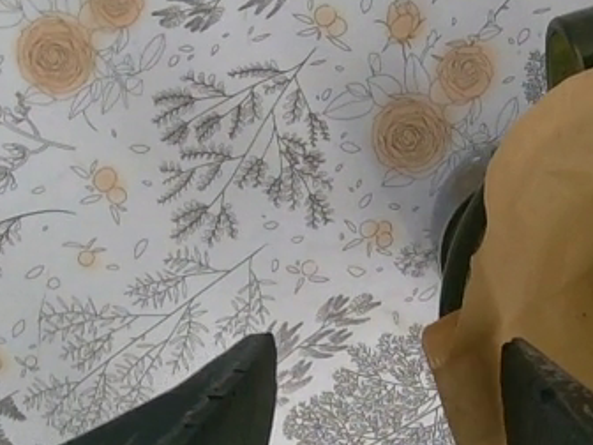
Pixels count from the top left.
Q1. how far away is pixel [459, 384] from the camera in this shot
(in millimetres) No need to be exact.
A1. Its depth is about 126 mm.

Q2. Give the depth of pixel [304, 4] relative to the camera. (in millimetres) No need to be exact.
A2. Close to 347 mm.

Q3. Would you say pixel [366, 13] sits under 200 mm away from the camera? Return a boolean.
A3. False

